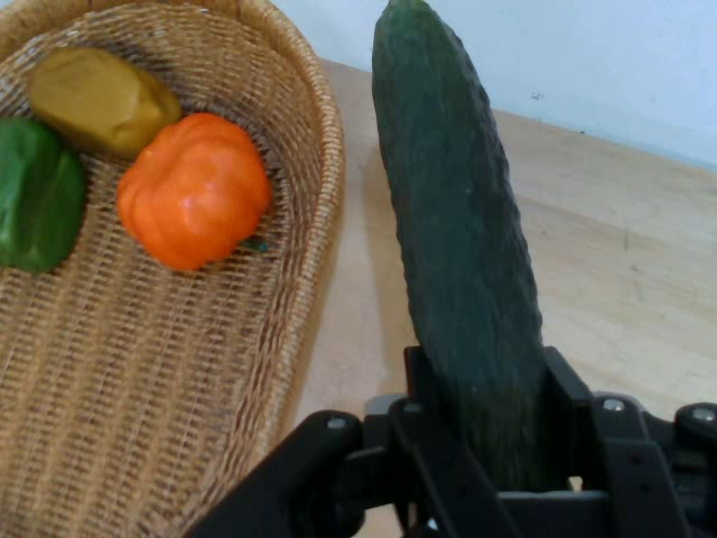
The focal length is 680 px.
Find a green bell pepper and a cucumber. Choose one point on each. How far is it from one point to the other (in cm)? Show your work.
Green bell pepper: at (43, 195), depth ≈ 38.0 cm
Cucumber: at (476, 318), depth ≈ 16.0 cm
Gap in the image plane ≈ 21.0 cm
Depth gap = 38.0 − 16.0 = 22.0 cm
Distance = √(gap in the image plane² + depth gap²) = √(21.0² + 22.0²) = 30.4 cm
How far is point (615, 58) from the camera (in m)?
0.396
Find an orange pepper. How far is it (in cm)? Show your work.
Location: (195, 193)
Opposite edges: (143, 246), (250, 139)
Span in the image = √((250 − 143)² + (246 − 139)²) = 151 px
True span ≈ 7.7 cm
Distance = focal length × true span / span in the image = 680 × 7.7 / 151 = 34.7 cm
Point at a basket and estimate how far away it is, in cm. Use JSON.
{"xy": [148, 374], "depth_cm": 37.8}
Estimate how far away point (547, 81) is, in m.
0.401
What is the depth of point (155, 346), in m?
0.382
